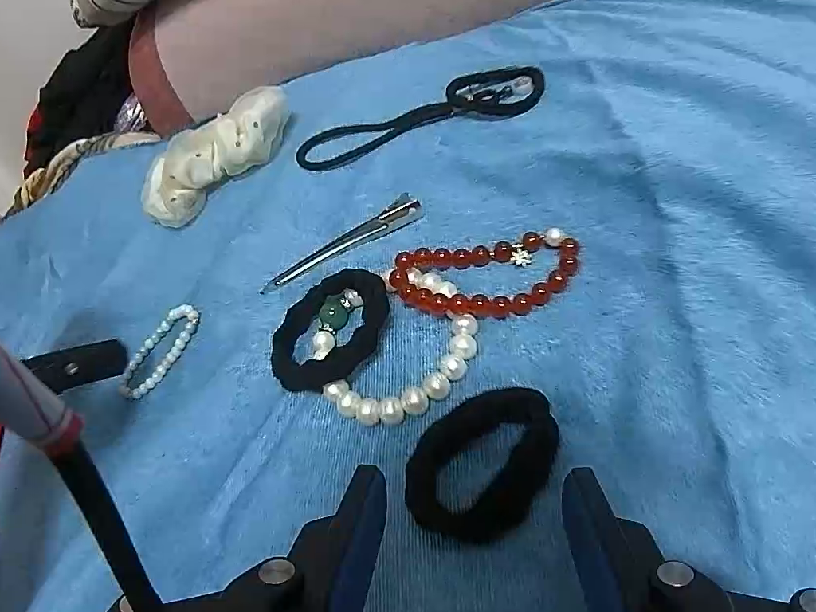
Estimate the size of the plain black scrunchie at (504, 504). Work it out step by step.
Physical size ≈ 5.2 cm
Opposite edges: (445, 535), (519, 388)
Apparent size = √((519 − 445)² + (535 − 388)²) = 165 px
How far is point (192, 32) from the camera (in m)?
0.389
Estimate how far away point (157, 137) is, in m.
0.497
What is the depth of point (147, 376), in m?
0.220
